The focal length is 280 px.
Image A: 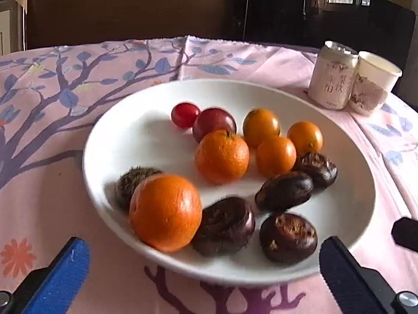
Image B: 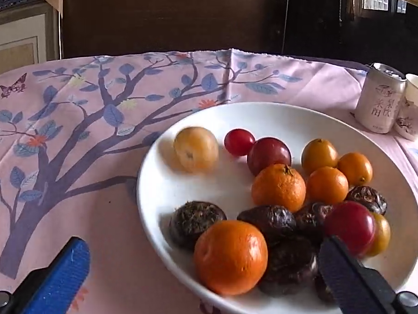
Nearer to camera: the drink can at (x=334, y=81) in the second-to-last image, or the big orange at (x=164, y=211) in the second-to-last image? the big orange
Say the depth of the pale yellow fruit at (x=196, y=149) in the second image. 24.8 cm
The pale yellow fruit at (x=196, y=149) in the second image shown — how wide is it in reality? 4.0 cm
